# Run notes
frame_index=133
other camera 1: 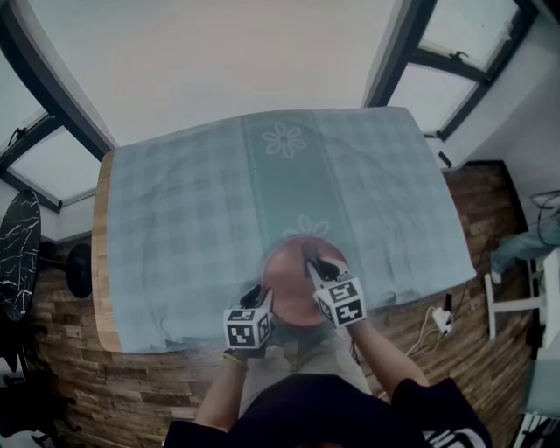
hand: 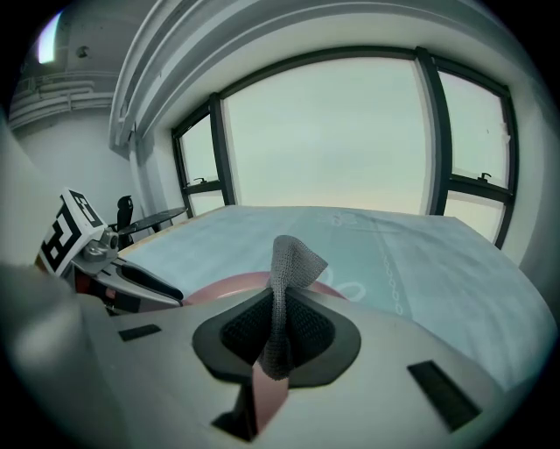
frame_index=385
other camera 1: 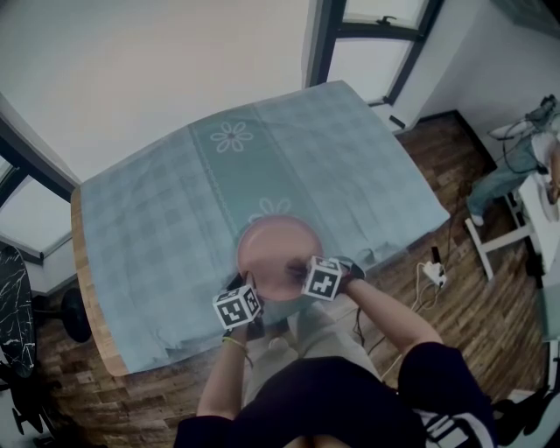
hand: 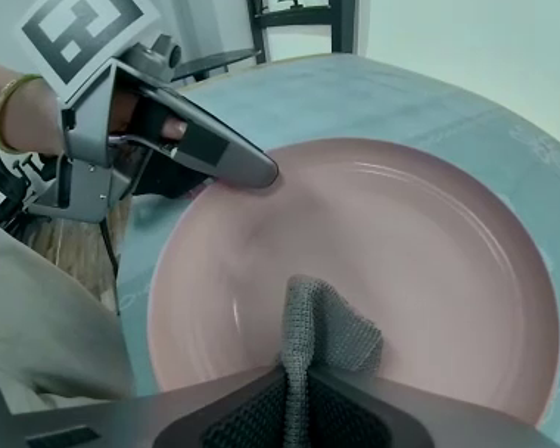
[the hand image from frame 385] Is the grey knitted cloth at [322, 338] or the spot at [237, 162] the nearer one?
the grey knitted cloth at [322, 338]

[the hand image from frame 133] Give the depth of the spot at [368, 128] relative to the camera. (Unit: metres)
0.633 m

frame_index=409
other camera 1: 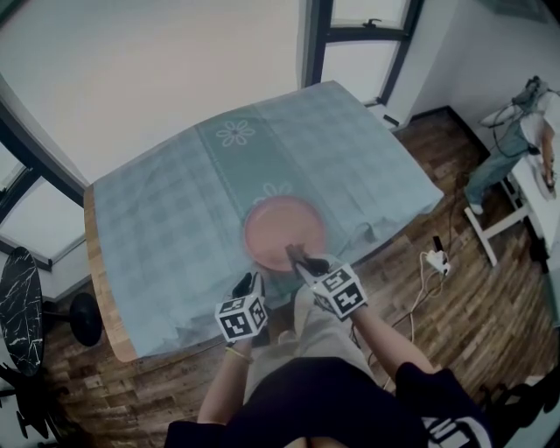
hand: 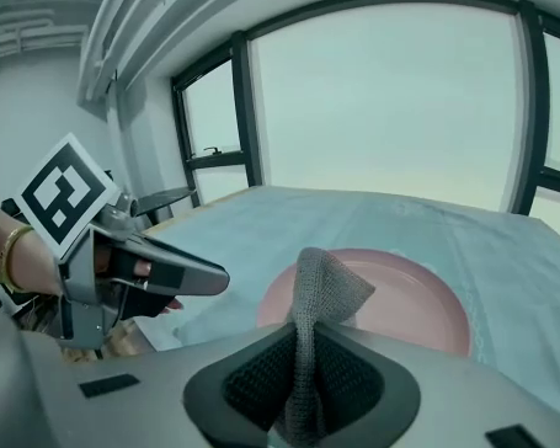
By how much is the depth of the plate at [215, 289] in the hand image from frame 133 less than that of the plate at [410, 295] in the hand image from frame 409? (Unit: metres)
0.032 m

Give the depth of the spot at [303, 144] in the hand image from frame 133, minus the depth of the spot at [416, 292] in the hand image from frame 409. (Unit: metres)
0.637 m

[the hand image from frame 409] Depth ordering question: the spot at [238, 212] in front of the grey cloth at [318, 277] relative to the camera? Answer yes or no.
no

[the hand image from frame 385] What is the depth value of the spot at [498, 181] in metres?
0.193 m

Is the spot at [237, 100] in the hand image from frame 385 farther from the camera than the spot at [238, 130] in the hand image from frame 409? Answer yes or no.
no

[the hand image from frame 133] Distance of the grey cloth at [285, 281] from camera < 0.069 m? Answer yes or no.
no

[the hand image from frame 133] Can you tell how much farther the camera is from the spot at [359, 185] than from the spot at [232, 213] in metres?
0.119 m

